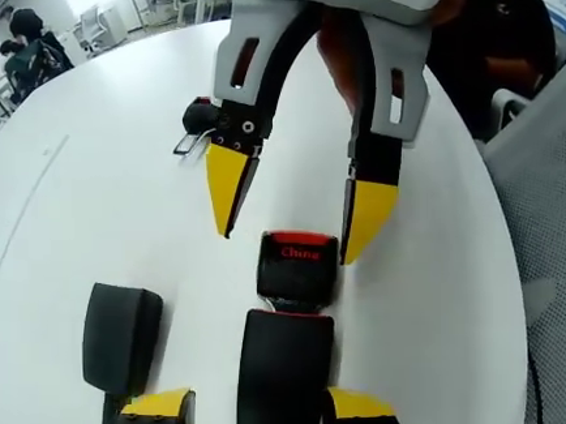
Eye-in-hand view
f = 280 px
Question: From this vantage point, how far off is the surface at <149, 311>?
1: 9.9 cm
2: 6.3 cm
3: 24.4 cm
4: 15.6 cm
Answer: 4

Question: Could you figure out which of the surface at <137, 138> and the surface at <136, 213> is farther away?
1: the surface at <137, 138>
2: the surface at <136, 213>
Answer: 1

Question: I want to know how far the surface at <407, 163> is from the surface at <184, 221>.
1: 10.5 cm
2: 21.2 cm
Answer: 2

Question: How long would a straight line from the surface at <137, 138> to the surface at <201, 185> be?
1: 6.6 cm
2: 13.0 cm
3: 25.6 cm
4: 3.4 cm
Answer: 2

